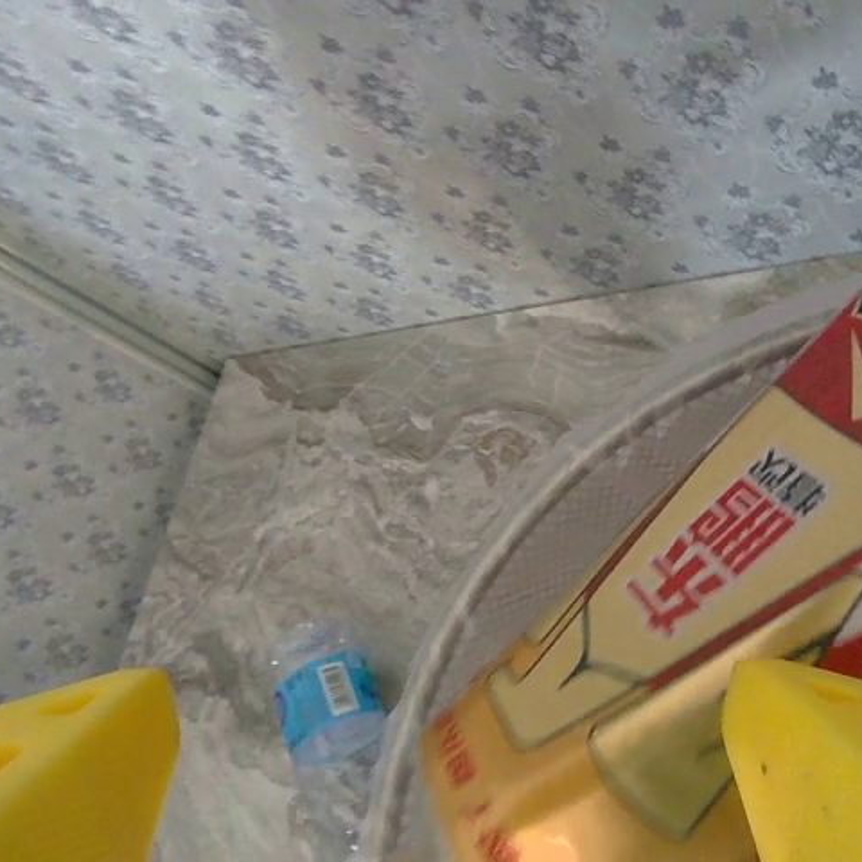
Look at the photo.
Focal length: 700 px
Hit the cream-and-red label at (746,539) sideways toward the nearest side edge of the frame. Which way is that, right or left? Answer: right
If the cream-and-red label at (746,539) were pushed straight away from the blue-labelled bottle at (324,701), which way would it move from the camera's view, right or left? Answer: right
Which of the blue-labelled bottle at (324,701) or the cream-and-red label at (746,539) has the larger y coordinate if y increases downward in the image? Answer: the blue-labelled bottle
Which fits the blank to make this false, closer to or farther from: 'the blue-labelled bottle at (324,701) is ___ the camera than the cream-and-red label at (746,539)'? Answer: closer to
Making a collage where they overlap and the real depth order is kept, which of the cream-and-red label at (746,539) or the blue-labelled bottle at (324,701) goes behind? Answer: the blue-labelled bottle
